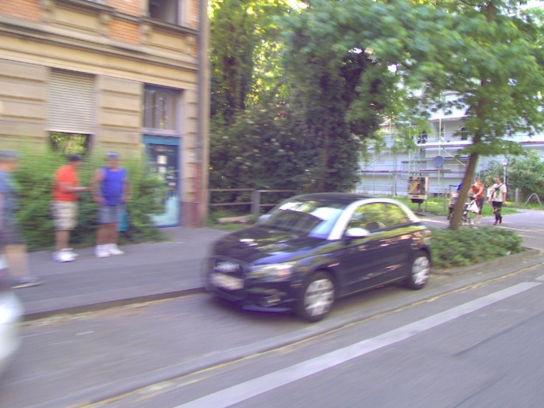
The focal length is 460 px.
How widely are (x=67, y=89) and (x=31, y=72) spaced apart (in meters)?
0.91

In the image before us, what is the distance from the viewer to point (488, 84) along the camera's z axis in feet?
28.3

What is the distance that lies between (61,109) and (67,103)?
194mm

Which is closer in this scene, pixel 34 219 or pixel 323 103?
pixel 34 219

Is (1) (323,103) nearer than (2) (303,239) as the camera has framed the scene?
No

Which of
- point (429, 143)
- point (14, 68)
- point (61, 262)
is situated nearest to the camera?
point (61, 262)

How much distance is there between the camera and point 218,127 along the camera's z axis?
57.9 ft

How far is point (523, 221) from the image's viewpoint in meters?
18.1

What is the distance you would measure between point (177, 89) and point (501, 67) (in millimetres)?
7461

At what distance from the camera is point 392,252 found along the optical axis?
6.57 m

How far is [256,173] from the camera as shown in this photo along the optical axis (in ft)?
50.0

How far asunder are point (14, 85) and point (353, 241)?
744 centimetres

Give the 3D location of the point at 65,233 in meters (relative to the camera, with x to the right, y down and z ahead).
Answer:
(-3.42, 0.47, 7.35)

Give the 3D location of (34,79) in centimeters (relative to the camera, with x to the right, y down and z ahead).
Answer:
(-499, -251, 918)

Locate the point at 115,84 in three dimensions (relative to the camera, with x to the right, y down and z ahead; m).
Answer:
(-3.67, -2.68, 10.38)

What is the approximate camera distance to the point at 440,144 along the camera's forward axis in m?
37.3

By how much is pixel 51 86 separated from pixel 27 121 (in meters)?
1.03

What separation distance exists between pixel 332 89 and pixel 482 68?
6.74m

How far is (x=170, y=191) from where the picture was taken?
470 inches

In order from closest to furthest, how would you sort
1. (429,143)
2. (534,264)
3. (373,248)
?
(373,248)
(534,264)
(429,143)

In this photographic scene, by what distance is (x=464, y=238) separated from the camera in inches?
390

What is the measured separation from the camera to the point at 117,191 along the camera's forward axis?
25.9ft

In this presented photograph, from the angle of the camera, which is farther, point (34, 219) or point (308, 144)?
point (308, 144)
